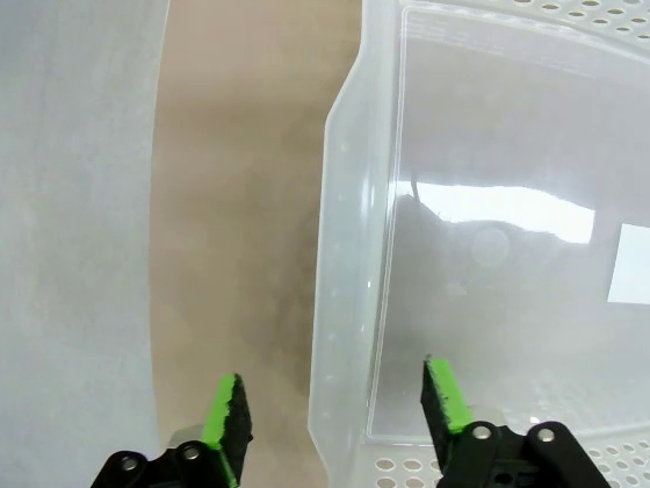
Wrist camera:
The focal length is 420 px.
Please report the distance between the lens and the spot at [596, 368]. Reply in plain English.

16.2 cm from the camera.

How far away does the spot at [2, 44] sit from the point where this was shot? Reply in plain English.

15.7 cm, roughly.

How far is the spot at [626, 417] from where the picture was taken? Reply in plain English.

16.6 cm from the camera.

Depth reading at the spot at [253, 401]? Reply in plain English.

That's 17.8 cm.

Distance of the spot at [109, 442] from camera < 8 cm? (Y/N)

N

